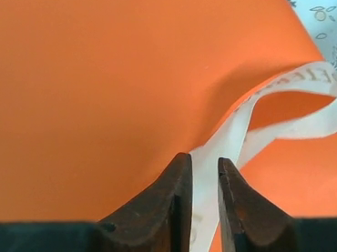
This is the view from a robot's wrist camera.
**Question:** How far sideways must you move the gripper to be aligned with the orange paper @ [95, 63] (centimetres)? Round it. Answer in a sentence.
**Answer:** Compared with the fingertips, the orange paper @ [95, 63] sits off to the side by 6 cm left.

